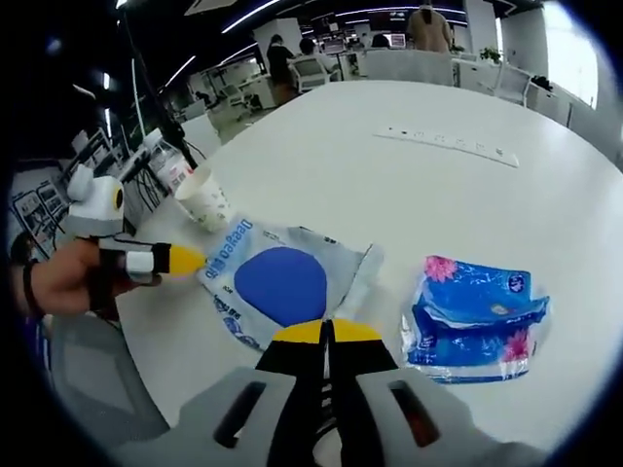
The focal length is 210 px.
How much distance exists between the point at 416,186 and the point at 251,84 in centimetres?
457.4

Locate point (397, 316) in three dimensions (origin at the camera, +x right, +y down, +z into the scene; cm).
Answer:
(6.5, 7.4, 15.3)

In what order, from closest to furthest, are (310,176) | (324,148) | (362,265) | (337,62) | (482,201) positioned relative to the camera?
(362,265) → (482,201) → (310,176) → (324,148) → (337,62)

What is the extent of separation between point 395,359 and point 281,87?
12.952 feet

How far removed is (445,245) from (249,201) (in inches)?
10.84

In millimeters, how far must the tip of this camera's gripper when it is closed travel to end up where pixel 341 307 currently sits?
31

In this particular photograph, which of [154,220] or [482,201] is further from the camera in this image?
[154,220]

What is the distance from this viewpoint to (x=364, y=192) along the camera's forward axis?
26.0 centimetres

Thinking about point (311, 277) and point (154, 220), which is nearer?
point (311, 277)

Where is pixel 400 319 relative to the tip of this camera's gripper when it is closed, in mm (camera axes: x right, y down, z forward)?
(55, 21, 23)

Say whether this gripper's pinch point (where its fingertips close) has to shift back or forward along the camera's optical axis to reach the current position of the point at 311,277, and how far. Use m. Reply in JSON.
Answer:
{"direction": "forward", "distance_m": 0.054}

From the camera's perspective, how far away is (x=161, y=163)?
0.225m

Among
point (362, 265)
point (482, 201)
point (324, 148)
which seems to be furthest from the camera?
point (324, 148)

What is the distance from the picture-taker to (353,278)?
16.7 cm

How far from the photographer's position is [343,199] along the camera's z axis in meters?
0.259

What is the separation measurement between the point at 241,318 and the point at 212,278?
67 mm

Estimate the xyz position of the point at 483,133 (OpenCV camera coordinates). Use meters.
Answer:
(0.348, -0.202, 0.302)

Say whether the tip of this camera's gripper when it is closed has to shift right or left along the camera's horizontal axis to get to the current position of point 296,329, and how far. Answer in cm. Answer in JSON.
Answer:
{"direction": "left", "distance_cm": 2.3}

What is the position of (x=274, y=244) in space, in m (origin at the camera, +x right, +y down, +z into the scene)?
(-0.050, 0.018, 0.222)

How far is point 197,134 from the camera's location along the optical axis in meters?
1.600

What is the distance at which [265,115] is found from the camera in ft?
11.098

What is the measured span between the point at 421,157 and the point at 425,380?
0.311 meters

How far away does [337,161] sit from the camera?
0.323 meters

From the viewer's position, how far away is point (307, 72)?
87.52 inches

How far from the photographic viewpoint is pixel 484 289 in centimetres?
13.4

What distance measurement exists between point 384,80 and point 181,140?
0.928 metres
